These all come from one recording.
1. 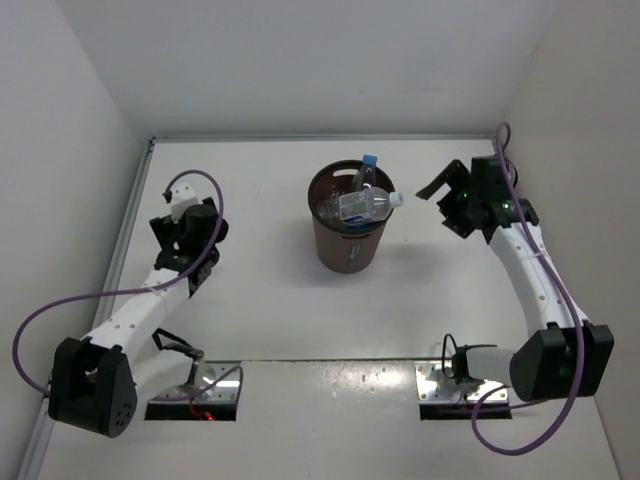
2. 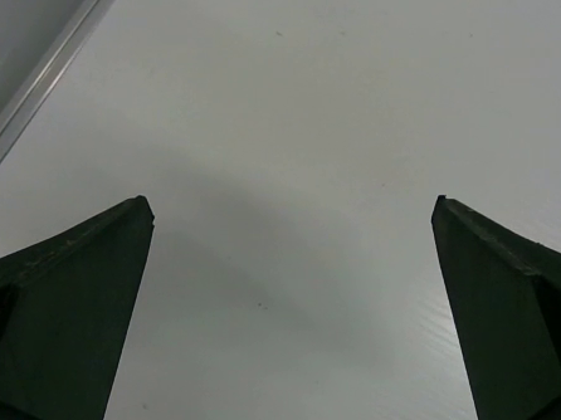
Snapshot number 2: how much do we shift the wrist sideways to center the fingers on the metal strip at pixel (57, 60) left: 176 mm
